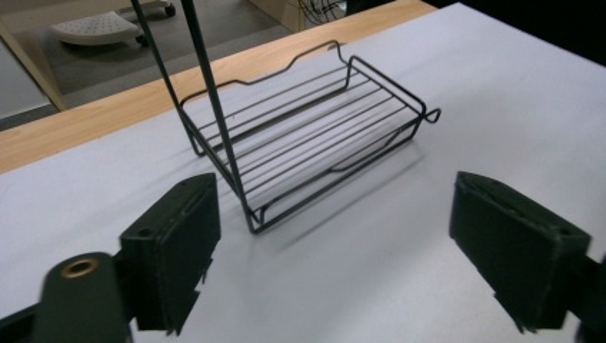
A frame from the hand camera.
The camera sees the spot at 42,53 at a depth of 138.2 cm.
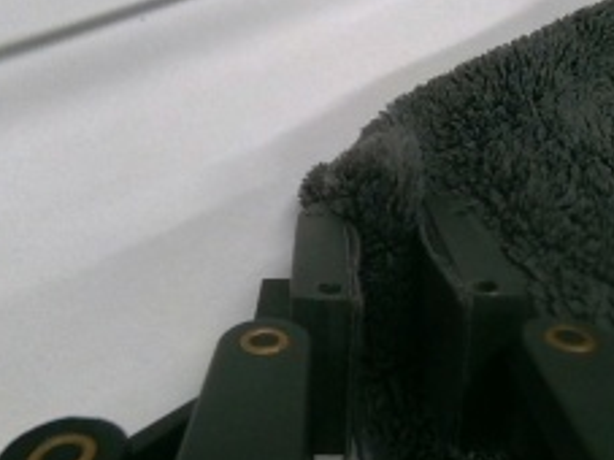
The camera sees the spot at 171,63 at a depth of 12.6 cm.
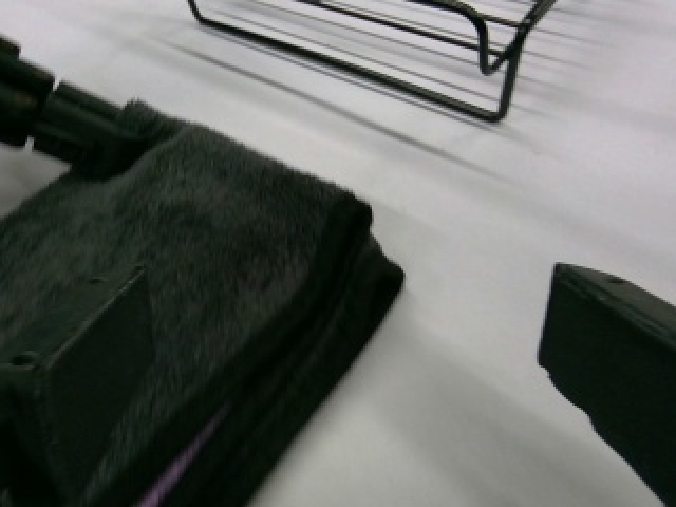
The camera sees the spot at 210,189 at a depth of 17.0 cm.
